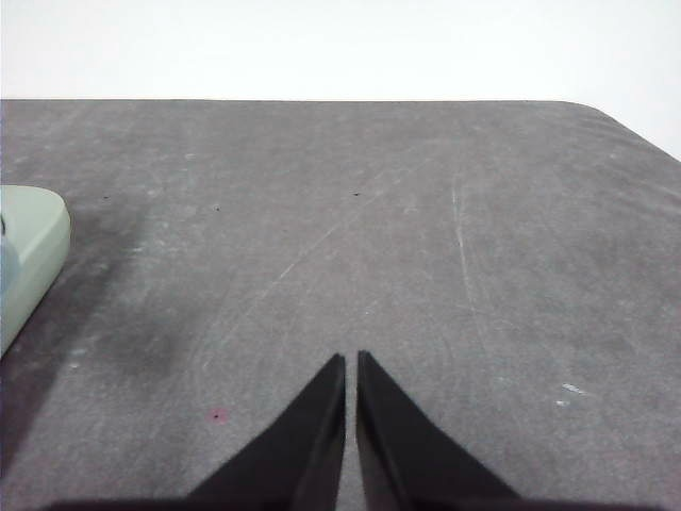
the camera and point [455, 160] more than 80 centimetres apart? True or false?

False

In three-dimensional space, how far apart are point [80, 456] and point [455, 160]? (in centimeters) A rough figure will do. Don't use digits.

Forty-four centimetres

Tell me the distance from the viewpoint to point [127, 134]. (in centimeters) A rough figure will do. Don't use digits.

Fifty-five centimetres

